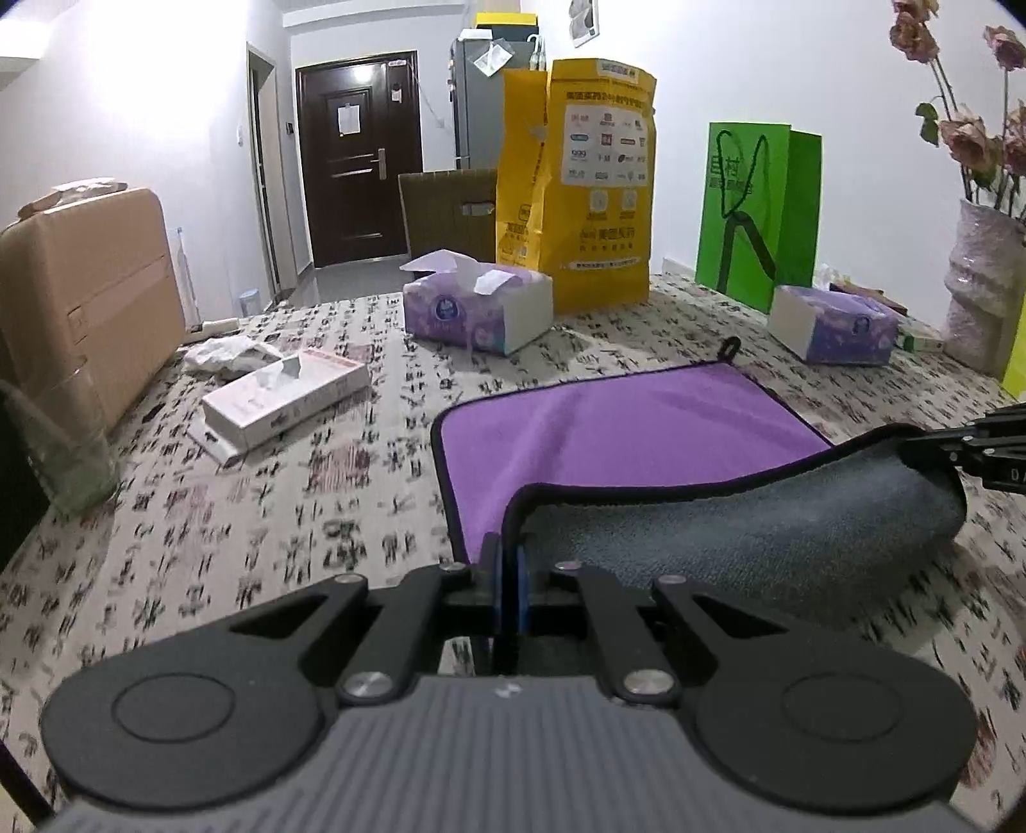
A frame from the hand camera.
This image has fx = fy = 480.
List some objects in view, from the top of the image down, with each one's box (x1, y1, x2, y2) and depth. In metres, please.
1. gray refrigerator: [451, 40, 534, 170]; 2.484 m
2. yellow paper bag: [496, 59, 656, 314]; 0.455 m
3. green gift bag: [696, 123, 821, 312]; 0.556 m
4. brown chair: [399, 170, 497, 263]; 1.135 m
5. purple tissue pack: [401, 250, 553, 355]; 0.444 m
6. purple tissue pack: [768, 286, 900, 365]; 0.412 m
7. white tissue box: [189, 350, 370, 465]; 0.333 m

